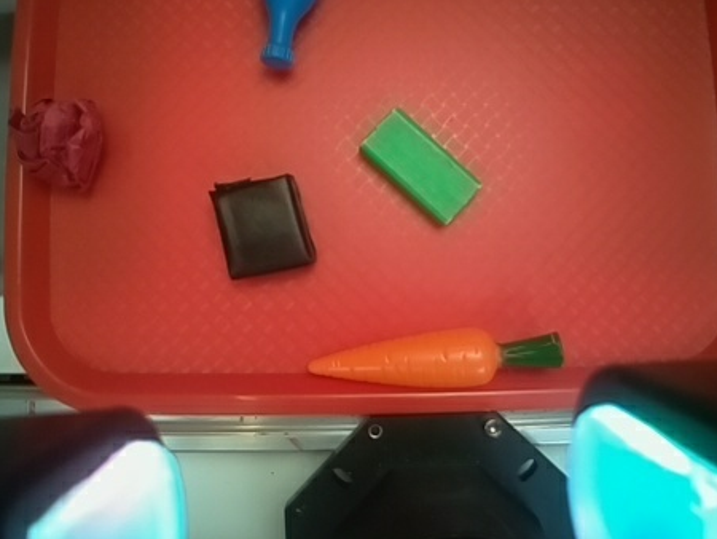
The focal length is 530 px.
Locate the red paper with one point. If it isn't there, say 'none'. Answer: (61, 141)
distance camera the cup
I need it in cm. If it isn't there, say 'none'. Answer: none
